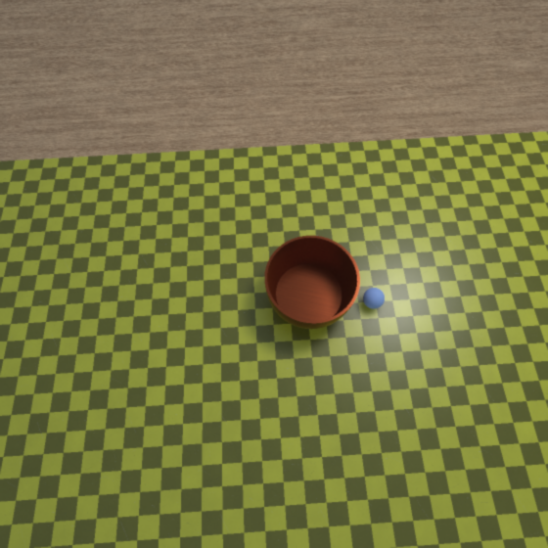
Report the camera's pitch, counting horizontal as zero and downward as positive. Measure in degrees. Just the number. 66
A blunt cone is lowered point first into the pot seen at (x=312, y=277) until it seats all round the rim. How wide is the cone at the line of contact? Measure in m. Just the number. 0.16
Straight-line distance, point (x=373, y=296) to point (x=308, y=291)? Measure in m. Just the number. 0.12
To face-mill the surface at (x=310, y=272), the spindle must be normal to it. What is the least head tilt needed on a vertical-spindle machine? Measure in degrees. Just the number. 0
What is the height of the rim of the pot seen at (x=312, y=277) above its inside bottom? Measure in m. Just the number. 0.08
